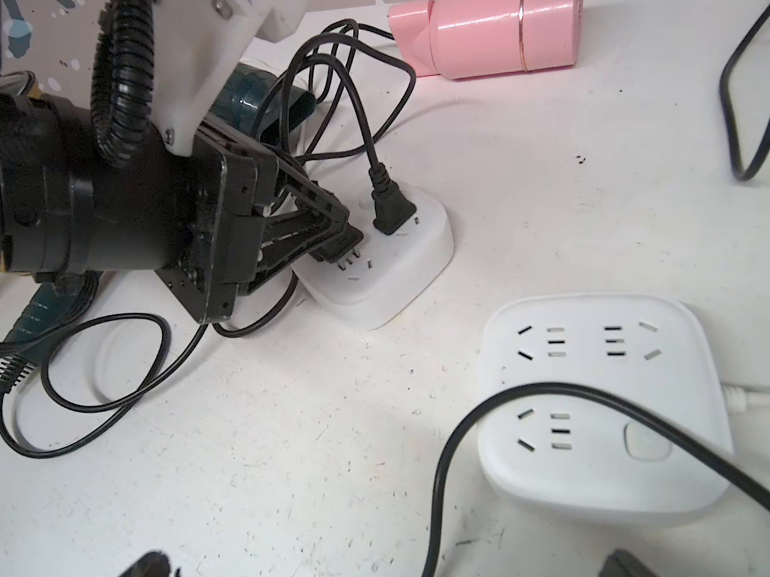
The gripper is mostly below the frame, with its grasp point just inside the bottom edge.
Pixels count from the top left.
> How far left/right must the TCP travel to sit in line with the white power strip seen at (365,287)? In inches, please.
left by 0.6in
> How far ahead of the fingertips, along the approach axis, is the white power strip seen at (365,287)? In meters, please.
0.183m
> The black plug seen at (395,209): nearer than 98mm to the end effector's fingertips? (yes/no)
no
